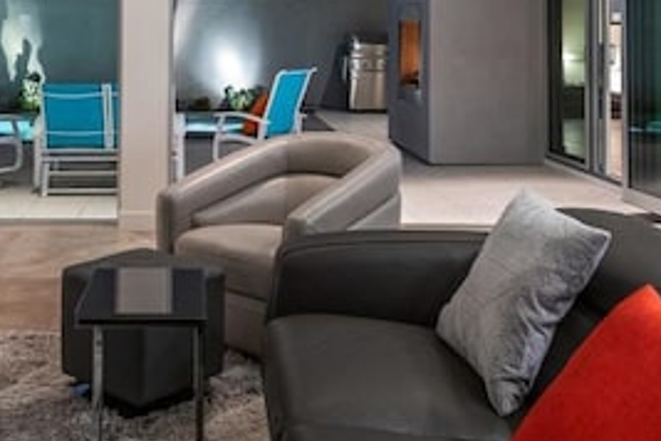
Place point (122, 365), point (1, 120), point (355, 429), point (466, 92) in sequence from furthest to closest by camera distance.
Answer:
point (466, 92), point (1, 120), point (122, 365), point (355, 429)

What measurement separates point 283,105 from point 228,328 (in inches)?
161

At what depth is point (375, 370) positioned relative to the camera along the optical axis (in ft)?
7.13

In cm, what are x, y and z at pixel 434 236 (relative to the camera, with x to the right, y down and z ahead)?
(30, 4, 277)

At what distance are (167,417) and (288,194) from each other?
1495 mm

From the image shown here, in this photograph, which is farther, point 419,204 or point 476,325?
point 419,204

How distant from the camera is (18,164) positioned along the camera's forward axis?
6634mm

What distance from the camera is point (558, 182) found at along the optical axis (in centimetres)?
815

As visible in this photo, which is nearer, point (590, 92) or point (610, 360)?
point (610, 360)

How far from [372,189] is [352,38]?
9.33 metres

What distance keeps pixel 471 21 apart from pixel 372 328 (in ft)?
23.1

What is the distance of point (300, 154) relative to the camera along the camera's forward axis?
423 centimetres

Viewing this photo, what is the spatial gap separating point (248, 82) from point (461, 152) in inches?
159

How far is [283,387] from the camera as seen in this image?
214 centimetres

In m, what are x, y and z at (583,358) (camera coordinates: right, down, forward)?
(0.44, 0.23, 1.68)

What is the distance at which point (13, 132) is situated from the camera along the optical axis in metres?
6.43

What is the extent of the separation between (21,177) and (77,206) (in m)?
0.69

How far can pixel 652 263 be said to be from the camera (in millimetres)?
2142

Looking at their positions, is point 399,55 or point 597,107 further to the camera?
point 399,55

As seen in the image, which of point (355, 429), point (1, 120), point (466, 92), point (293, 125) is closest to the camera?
point (355, 429)

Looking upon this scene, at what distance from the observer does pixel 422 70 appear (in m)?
9.30

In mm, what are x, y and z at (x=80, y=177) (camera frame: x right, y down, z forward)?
(-1792, -311, 6363)

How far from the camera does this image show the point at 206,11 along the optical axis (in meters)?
12.2
